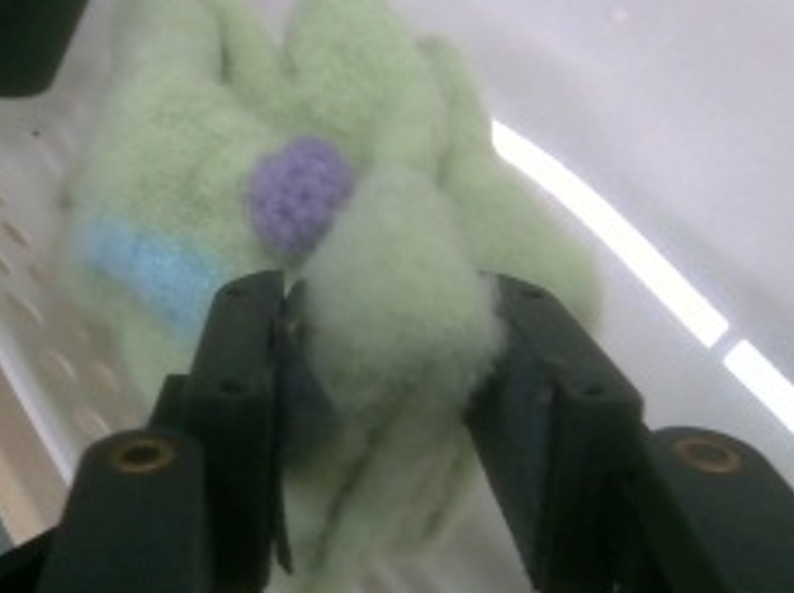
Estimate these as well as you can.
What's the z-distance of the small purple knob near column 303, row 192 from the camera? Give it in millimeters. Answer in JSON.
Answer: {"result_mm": 96}
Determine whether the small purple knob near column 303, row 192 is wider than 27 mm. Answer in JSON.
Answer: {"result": false}
